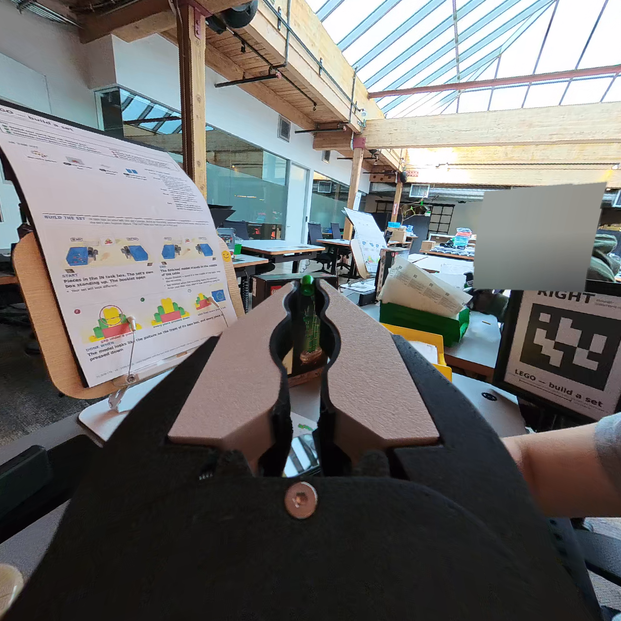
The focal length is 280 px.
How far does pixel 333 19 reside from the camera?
14.359 ft

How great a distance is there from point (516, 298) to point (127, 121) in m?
4.794

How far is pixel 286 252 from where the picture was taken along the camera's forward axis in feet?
9.157

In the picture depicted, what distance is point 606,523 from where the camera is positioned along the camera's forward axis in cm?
105.8

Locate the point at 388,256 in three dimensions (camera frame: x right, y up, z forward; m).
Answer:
(0.375, 0.259, 1.317)

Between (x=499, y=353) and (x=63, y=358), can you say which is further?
(x=499, y=353)

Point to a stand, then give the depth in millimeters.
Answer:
[116, 249], 415 millimeters

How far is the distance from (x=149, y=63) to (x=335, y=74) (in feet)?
9.968

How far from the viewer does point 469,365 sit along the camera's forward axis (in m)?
0.859

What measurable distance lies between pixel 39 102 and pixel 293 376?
465.8cm

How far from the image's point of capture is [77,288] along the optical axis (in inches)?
14.66

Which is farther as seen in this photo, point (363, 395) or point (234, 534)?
point (363, 395)

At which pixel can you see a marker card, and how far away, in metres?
(568, 345), 0.598 metres

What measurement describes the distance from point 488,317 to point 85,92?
5134 mm

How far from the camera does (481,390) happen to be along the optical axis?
2.404 feet

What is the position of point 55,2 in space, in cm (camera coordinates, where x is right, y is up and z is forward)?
(-281.9, 341.4, 301.9)

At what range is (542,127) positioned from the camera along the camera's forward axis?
4.703 m

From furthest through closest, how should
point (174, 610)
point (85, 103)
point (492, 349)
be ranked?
point (85, 103) > point (492, 349) > point (174, 610)

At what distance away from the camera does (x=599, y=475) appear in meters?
0.323
